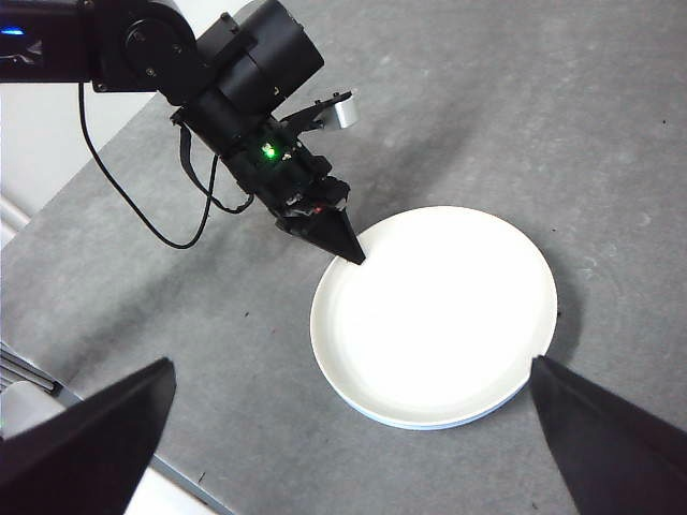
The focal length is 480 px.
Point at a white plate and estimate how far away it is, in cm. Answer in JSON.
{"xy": [427, 333], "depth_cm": 41.6}
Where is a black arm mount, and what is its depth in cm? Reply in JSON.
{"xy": [230, 77], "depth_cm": 35.3}
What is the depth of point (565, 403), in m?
0.10
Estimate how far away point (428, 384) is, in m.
0.39
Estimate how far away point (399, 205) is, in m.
0.52
